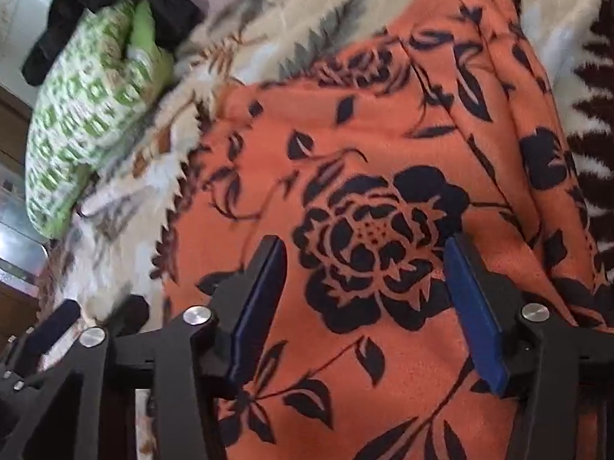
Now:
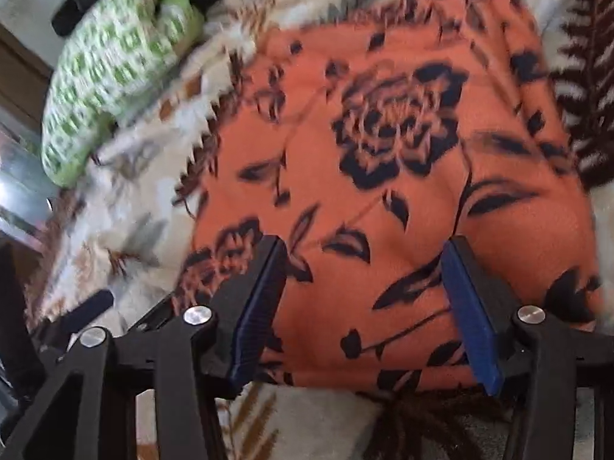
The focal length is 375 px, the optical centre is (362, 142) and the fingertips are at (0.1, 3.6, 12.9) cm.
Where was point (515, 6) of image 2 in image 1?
[519, 55]
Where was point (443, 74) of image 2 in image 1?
[431, 179]
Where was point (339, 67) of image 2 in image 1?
[303, 144]
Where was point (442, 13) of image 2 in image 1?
[424, 75]
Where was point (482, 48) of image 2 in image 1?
[480, 139]
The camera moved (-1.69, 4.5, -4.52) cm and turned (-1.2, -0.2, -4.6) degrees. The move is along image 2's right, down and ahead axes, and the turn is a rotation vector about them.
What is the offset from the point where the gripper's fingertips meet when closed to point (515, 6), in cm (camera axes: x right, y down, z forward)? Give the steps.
Same point in image 1: (519, 55)
Lens distortion: too large to triangulate
Depth ≈ 19.9 cm
Right of the camera ≈ 9.1 cm
Down from the camera ≈ -8.1 cm
From the fingertips = (right, down, depth) - fingertips = (9.1, -8.1, 19.9) - (0.1, 3.6, 12.9) = (9.0, -11.7, 7.0) cm
Would the fingertips close on that exact spot? no
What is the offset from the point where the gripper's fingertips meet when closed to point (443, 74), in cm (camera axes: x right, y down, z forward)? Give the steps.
Same point in image 1: (431, 179)
Lens distortion: small
Without the rotation = (431, 179) rotated by (1.2, 0.2, 4.6) degrees = (429, 177)
Disparity in y = 177 - 74 = 103 px
Pixels from centre = 177 - 142 = 35 px
Depth = (focal length * move down - pixels from centre * move ahead) / disparity = (375 * 4.5 - 35 * (-4.52)) / 103 = (1687.5 - (-158.2)) / 103 = 1845.7 / 103 = 17.9 cm
Right of the camera ≈ 4.0 cm
Down from the camera ≈ -3.4 cm
From the fingertips = (right, down, depth) - fingertips = (4.0, -3.4, 17.9) - (0.1, 3.6, 12.9) = (3.9, -7.0, 5.0) cm
Would the fingertips close on that exact spot? no
